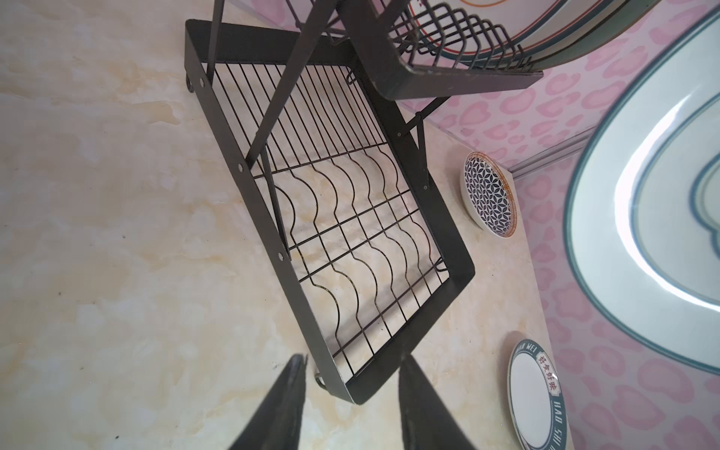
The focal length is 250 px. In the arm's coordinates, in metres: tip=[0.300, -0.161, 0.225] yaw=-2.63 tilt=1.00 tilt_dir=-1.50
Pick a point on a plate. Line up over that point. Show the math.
Plate: pixel (643, 195)
Spot straight below the gripper: (237, 348)
Gap right in the image ≈ 0.144 m
Gap up in the image ≈ 0.076 m
Image right, in the arm's axes = (cos(yaw), sin(yaw)) = (cos(-2.63), sin(-2.63)) = (-0.872, -0.490)
Image up, in the arm's axes = (-sin(yaw), cos(yaw)) = (0.490, -0.872)
Move = gap right × image right + gap up × image up = 0.144 × (-0.872, -0.490) + 0.076 × (0.490, -0.872) = (-0.088, -0.137) m
Target = tip + move = (0.300, -0.161) + (-0.088, -0.137) = (0.212, -0.298) m
Distance to move = √((-0.088)² + (-0.137)²) = 0.163 m
Lined up to begin with (within 0.02 m)? 0.163 ≥ 0.02, so no
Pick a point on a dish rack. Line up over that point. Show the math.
Dish rack: pixel (323, 155)
Spot straight below the gripper: (237, 348)
Gap right in the image ≈ 0.077 m
Gap up in the image ≈ 0.245 m
Image right, in the arm's axes = (cos(yaw), sin(yaw)) = (cos(-2.63), sin(-2.63)) = (-0.872, -0.490)
Image up, in the arm's axes = (-sin(yaw), cos(yaw)) = (0.490, -0.872)
Move = gap right × image right + gap up × image up = 0.077 × (-0.872, -0.490) + 0.245 × (0.490, -0.872) = (0.053, -0.251) m
Target = tip + move = (0.300, -0.161) + (0.053, -0.251) = (0.353, -0.412) m
Distance to move = √(0.053² + (-0.251)²) = 0.257 m
Lined up to begin with (within 0.02 m)? 0.257 ≥ 0.02, so no
